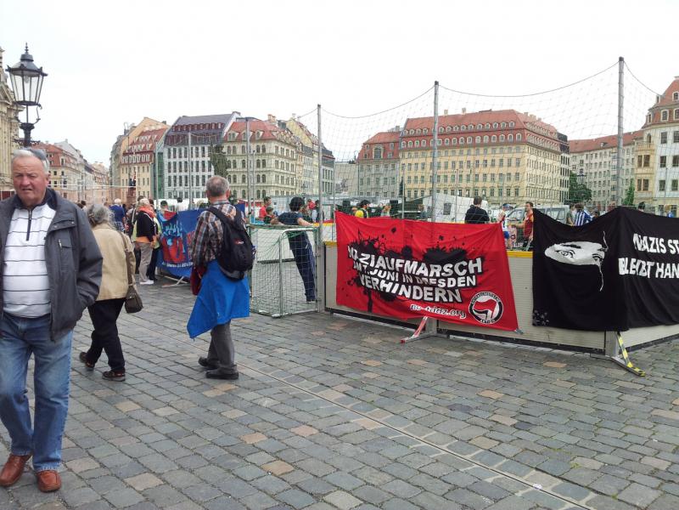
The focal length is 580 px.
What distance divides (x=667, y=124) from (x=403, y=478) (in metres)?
6.22

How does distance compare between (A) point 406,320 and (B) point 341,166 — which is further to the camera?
(B) point 341,166

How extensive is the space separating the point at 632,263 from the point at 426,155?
3023 millimetres

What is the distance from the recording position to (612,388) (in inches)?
221

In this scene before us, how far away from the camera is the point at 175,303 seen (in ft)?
34.4

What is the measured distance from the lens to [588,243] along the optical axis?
6.61 metres

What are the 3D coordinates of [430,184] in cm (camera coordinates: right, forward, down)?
(130, 821, -100)

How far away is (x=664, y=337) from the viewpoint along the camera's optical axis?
723 cm

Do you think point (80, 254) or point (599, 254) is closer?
point (80, 254)

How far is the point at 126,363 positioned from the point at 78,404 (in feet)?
4.43

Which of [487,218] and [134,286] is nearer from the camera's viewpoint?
[134,286]

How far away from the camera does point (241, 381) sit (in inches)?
228

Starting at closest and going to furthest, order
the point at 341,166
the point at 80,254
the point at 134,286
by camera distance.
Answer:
the point at 80,254 → the point at 134,286 → the point at 341,166

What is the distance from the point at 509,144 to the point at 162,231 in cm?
885

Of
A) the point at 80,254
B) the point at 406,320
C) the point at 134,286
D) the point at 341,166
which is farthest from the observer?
the point at 341,166

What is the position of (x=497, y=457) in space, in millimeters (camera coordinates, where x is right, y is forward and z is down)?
(1112, 4051, 1422)

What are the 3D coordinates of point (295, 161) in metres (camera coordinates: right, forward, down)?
(-0.94, 12.35, -1.99)

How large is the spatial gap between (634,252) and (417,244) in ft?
8.61

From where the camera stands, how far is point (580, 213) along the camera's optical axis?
907 centimetres

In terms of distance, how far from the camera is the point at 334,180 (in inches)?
386

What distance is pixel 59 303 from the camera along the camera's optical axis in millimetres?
3377

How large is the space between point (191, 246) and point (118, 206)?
13.2 meters

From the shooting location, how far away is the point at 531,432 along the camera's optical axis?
453 cm
